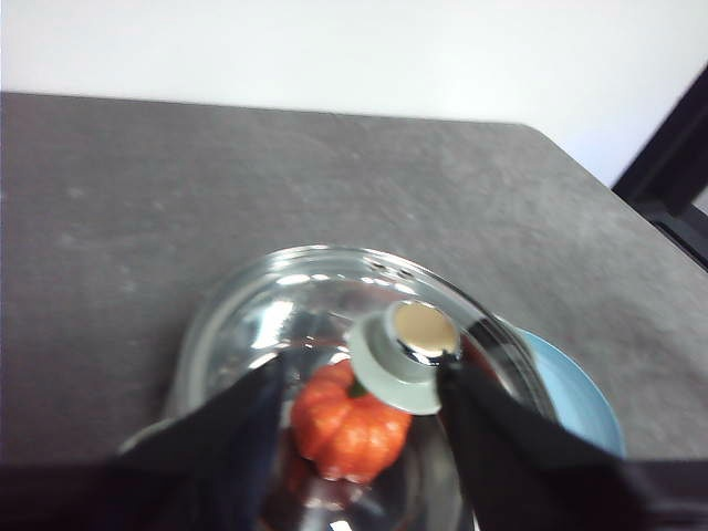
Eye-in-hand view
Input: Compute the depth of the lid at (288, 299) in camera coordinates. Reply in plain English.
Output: The lid at (288, 299) sits about 13.9 inches away.
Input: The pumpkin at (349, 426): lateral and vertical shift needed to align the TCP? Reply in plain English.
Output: Approximately 0.3 inches to the left and 4.9 inches down.
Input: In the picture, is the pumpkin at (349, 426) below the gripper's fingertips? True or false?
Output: True.
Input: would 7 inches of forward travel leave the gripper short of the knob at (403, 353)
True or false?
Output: False.
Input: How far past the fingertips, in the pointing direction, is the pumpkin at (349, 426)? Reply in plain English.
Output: Something like 5.3 inches.
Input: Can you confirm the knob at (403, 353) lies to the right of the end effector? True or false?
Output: True.
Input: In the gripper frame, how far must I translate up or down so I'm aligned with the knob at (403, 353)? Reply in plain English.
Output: The TCP, moving up or down in the tool frame to center on the knob at (403, 353), needs to go 2.4 inches down.
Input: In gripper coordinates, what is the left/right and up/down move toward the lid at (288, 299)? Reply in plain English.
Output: The in-plane displacement from the gripper axis to the lid at (288, 299) amounts to 2.1 inches to the left and 2.9 inches down.
